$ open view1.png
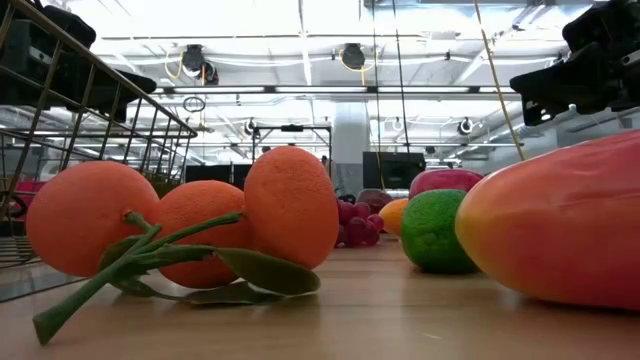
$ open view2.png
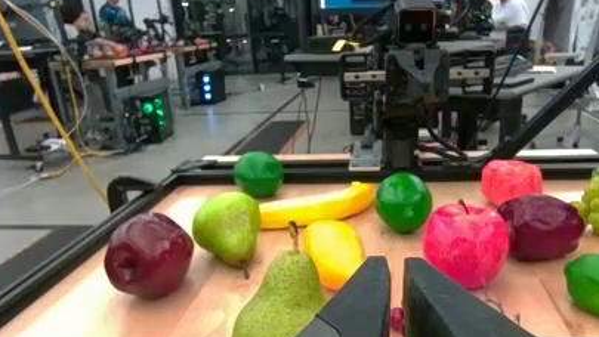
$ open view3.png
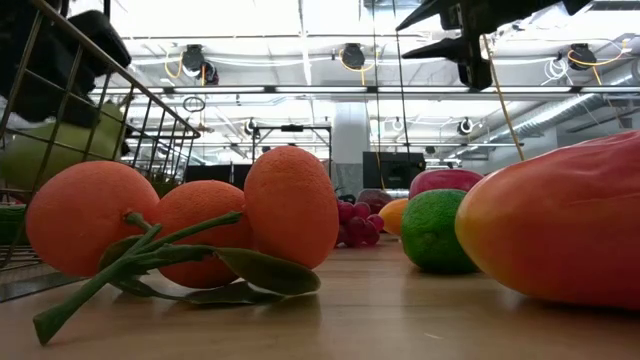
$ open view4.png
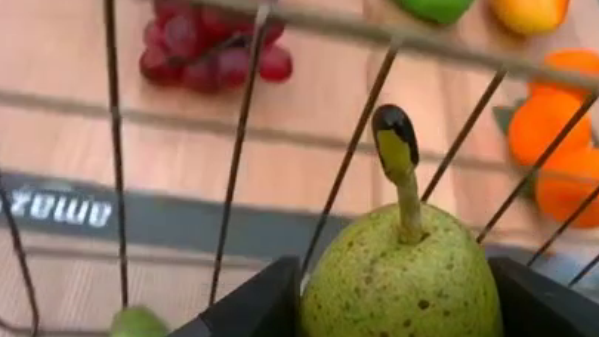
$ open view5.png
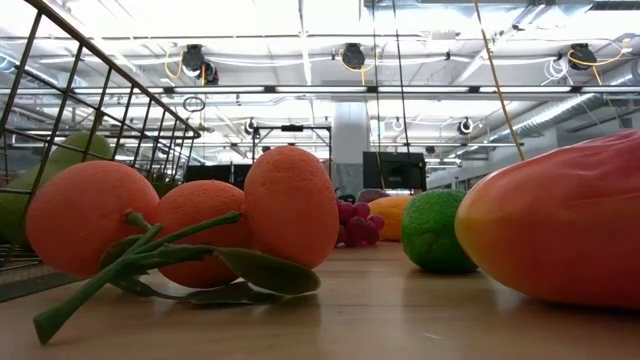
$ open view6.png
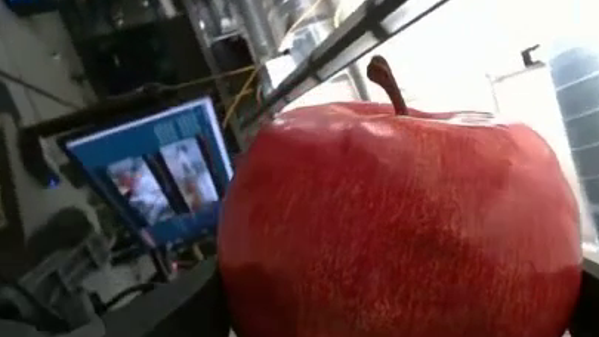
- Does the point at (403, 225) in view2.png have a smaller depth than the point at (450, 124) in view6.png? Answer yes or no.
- No.
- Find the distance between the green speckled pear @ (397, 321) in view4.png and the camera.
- 0.075 m.
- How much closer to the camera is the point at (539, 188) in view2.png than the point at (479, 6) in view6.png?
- 2.049 m.
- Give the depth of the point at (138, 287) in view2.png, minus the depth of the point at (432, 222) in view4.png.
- 0.351 m.
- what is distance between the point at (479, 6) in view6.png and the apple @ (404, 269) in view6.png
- 2.886 m.
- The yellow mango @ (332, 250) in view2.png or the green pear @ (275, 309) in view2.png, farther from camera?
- The yellow mango.
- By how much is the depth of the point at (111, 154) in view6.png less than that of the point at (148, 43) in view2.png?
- 4.188 m.
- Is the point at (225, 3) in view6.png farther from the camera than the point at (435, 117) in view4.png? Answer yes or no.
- Yes.
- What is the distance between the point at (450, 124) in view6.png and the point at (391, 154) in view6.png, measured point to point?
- 0.015 m.
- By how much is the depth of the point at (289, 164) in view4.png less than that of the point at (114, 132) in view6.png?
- 1.112 m.
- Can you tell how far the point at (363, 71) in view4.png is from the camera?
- 0.281 m.
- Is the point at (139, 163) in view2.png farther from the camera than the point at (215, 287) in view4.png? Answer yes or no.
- Yes.
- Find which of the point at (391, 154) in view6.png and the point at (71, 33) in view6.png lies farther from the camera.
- The point at (71, 33) in view6.png.
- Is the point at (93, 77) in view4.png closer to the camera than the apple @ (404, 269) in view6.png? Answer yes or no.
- No.
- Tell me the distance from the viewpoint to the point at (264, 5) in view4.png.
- 0.096 m.
